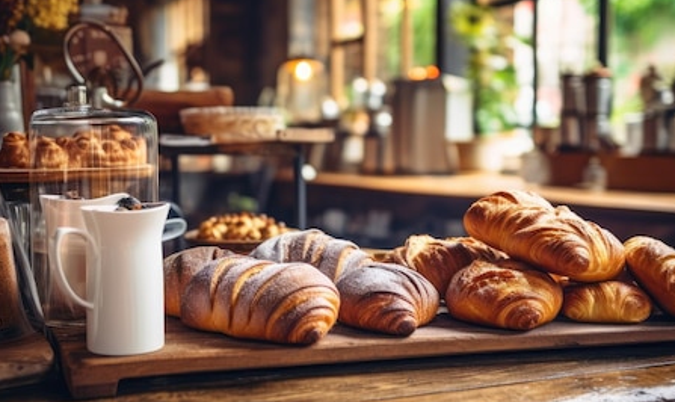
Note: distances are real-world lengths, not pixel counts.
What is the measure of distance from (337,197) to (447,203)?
118 centimetres

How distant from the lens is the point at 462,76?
226 inches

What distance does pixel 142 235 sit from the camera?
3.30ft

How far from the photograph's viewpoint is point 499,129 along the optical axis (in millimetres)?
5183

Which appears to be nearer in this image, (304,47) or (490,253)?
(490,253)

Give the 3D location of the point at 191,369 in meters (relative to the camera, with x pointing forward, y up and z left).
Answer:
(1.02, -0.21, 0.18)

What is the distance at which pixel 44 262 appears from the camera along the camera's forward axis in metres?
1.25

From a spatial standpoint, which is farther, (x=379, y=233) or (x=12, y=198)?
(x=379, y=233)

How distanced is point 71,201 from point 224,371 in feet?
1.08

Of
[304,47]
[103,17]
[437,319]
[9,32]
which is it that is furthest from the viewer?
[304,47]

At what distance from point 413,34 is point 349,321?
5.32 meters

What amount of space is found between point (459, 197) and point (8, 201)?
227cm

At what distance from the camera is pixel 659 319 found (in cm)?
126

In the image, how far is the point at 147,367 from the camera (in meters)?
1.00

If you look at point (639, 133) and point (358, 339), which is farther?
point (639, 133)

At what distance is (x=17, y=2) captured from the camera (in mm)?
2347

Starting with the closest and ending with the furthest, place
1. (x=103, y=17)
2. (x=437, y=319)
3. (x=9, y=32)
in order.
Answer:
1. (x=437, y=319)
2. (x=9, y=32)
3. (x=103, y=17)

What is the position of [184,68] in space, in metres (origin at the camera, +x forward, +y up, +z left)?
(8.78, 1.42, 1.64)

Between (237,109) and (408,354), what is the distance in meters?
1.60

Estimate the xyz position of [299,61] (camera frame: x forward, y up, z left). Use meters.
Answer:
(5.05, 0.86, 0.23)

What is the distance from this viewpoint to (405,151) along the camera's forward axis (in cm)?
491

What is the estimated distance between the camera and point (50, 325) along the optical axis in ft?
3.91

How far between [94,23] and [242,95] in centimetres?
646
